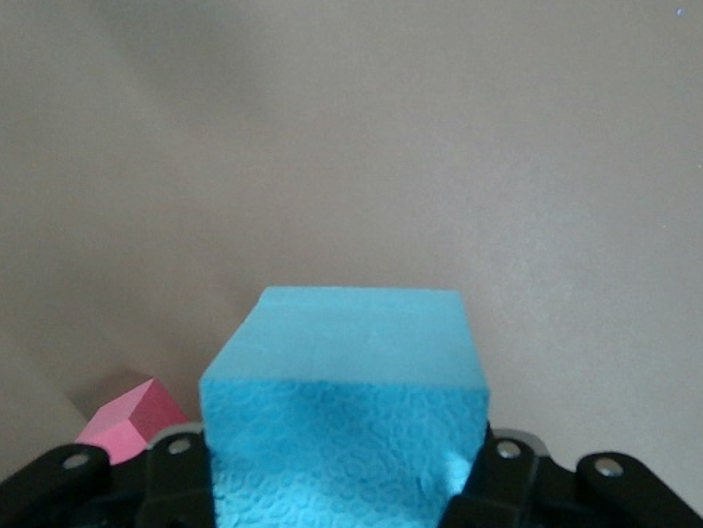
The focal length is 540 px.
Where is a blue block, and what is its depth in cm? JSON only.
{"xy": [345, 400], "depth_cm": 10.5}
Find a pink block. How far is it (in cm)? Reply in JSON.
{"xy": [123, 428], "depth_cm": 41.6}
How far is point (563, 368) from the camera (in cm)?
50.2
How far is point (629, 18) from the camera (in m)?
0.422
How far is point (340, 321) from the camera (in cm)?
13.4
